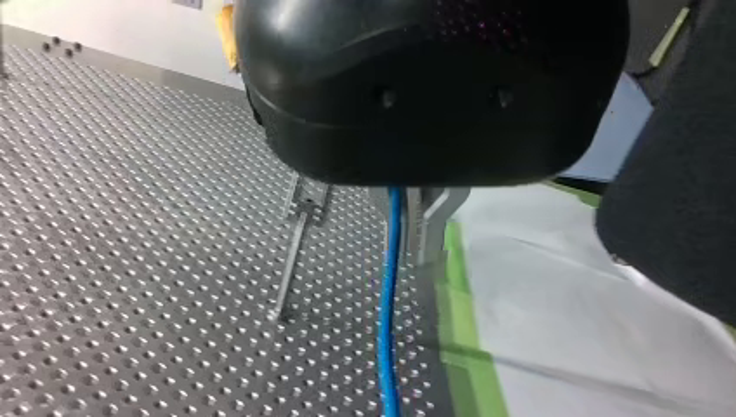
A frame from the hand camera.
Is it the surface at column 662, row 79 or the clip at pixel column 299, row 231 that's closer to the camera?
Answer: The clip at pixel column 299, row 231
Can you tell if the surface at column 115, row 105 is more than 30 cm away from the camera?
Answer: Yes
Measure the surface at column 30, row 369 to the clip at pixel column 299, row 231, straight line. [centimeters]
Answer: About 20.6 cm
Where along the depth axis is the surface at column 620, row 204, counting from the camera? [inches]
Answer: About 32.1 in
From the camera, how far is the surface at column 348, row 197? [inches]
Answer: About 26.0 in
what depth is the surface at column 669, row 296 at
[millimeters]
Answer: About 732 mm
